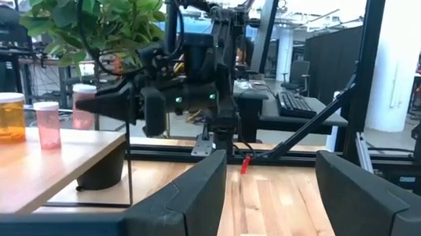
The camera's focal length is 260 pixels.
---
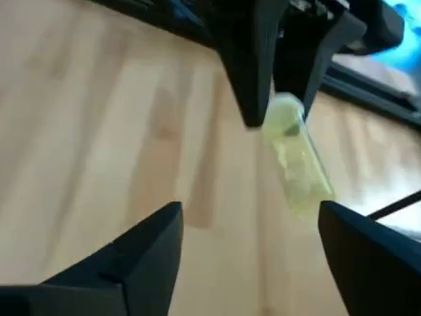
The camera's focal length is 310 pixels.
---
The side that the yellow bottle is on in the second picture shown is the right.
